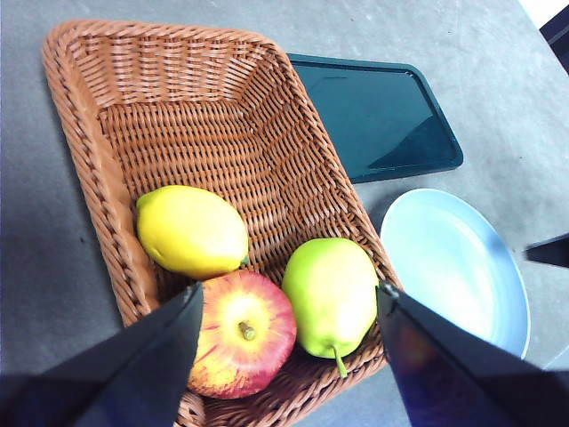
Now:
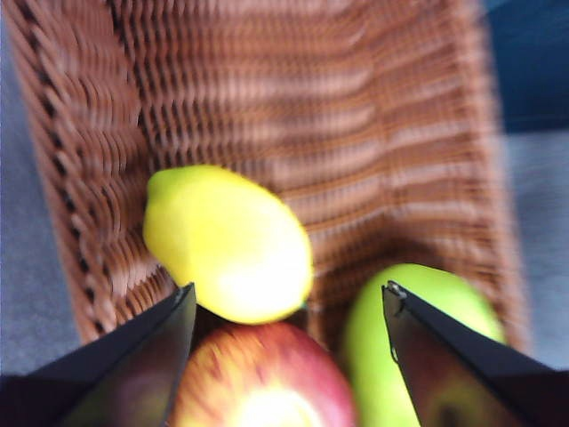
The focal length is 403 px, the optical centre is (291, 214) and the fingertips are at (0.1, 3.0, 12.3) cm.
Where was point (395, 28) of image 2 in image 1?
[272, 120]
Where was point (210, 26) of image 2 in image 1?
[161, 128]
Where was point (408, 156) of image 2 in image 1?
[299, 186]
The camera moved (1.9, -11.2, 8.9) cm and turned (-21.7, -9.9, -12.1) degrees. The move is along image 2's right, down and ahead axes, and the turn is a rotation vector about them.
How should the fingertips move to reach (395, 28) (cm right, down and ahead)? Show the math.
Match in image 1: (272, 120)
Lens distortion: small
Corrected for the turn = (272, 120) rotated by (21.7, 9.9, 12.1) degrees = (388, -62)
Parallax in y = -62 - 28 = -90 px
Pixels from centre = -62 - 214 = -276 px
Depth = (focal length × move down - pixels from centre × move ahead) / parallax = (403 × (-11.2) - (-276) × 8.9) / (-90) = (-4513.6 - (-2456.4)) / (-90) = -2057.2 / (-90) = 22.9 cm
Right of the camera = (x - centre x) × depth / focal length = (395 - 291) × 22.9 / 403 = 5.9 cm
Down from the camera = (y - centre y) × depth / focal length = (28 - 214) × 22.9 / 403 = -10.6 cm
From the fingertips = (right, down, depth) - fingertips = (5.9, -10.6, 22.9) - (0.1, 3.0, 12.3) = (5.8, -13.6, 10.6) cm
If I closed now, would that point be between the fingertips? no
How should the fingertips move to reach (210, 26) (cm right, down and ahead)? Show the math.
Match in image 1: (161, 128)
Lens distortion: small
Corrected for the turn = (161, 128) rotated by (21.7, 9.9, 12.1) degrees = (259, -70)
Parallax in y = -70 - 26 = -96 px
Pixels from centre = -70 - 214 = -284 px
Depth = (focal length × move down - pixels from centre × move ahead) / parallax = (403 × (-11.2) - (-284) × 8.9) / (-96) = (-4513.6 - (-2527.6)) / (-96) = -1986 / (-96) = 20.7 cm
Right of the camera = (x - centre x) × depth / focal length = (210 - 291) × 20.7 / 403 = -4.2 cm
Down from the camera = (y - centre y) × depth / focal length = (26 - 214) × 20.7 / 403 = -9.7 cm
From the fingertips = (right, down, depth) - fingertips = (-4.2, -9.7, 20.7) - (0.1, 3.0, 12.3) = (-4.3, -12.7, 8.4) cm
If I closed now, would that point be between the fingertips? no
